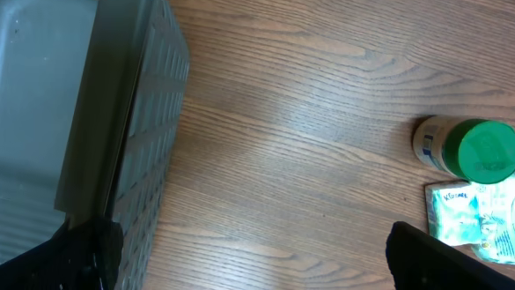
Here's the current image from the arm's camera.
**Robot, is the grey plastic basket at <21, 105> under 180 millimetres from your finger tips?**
no

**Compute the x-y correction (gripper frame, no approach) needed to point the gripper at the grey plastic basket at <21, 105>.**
left 289 millimetres; down 54 millimetres

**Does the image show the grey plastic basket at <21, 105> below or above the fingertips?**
above

